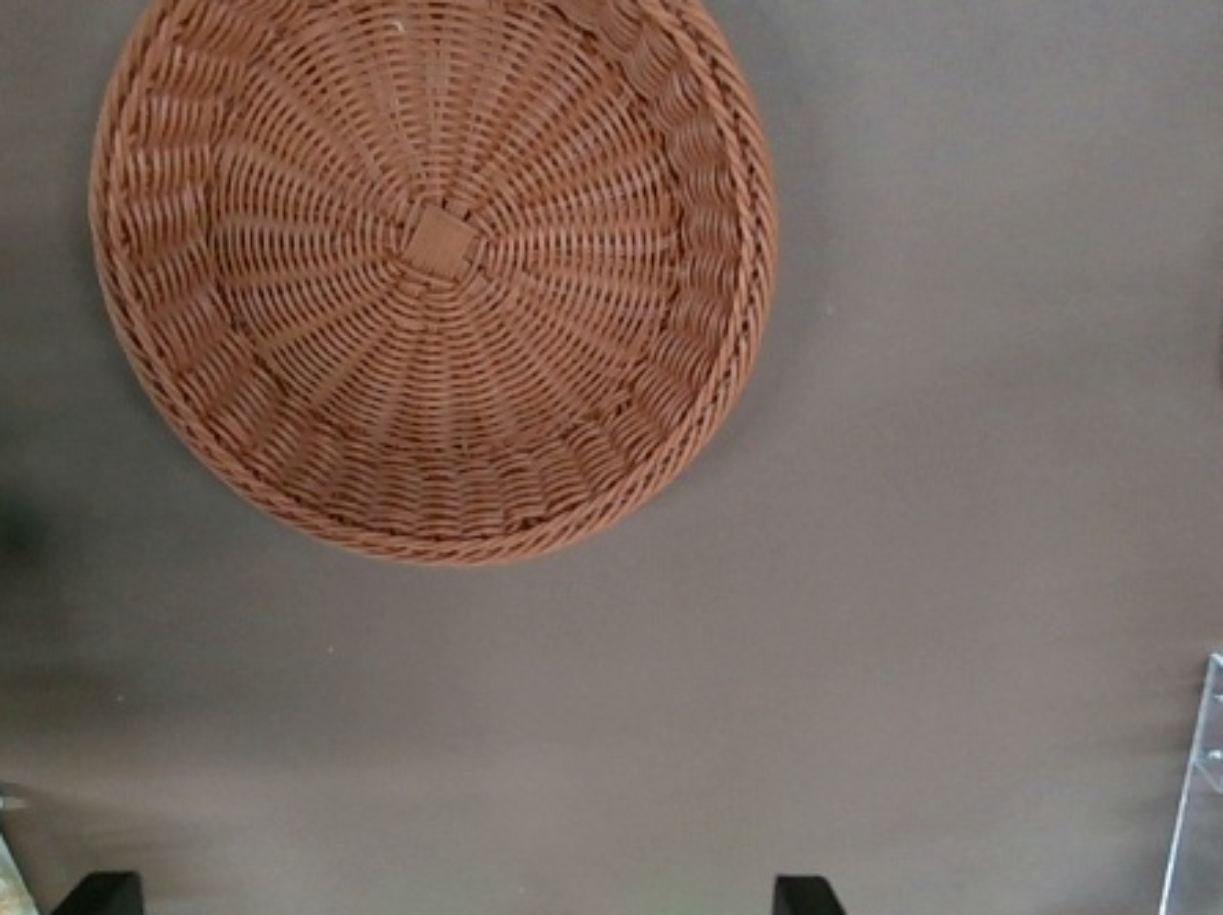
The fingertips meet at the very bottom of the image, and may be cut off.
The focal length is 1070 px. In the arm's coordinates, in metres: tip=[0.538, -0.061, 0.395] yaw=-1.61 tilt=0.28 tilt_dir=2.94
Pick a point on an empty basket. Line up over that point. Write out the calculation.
Empty basket: at (435, 212)
Going straight down, the gripper lands at: (552, 316)
Error right in the image ≈ -0.052 m
Error up in the image ≈ 0.048 m
Image right, in the arm's axes = (cos(yaw), sin(yaw)) = (cos(-1.61), sin(-1.61)) = (-0.039, -0.999)
Image up, in the arm's axes = (-sin(yaw), cos(yaw)) = (0.999, -0.039)
Move = error right × image right + error up × image up = -0.052 × (-0.039, -0.999) + 0.048 × (0.999, -0.039) = (0.050, 0.050) m
Goal = tip + move = (0.538, -0.061) + (0.050, 0.050) = (0.588, -0.011) m
Length of the move = √(0.050² + 0.050²) = 0.071 m
Lined up before moving (within 0.02 m)? 0.071 ≥ 0.02, so no
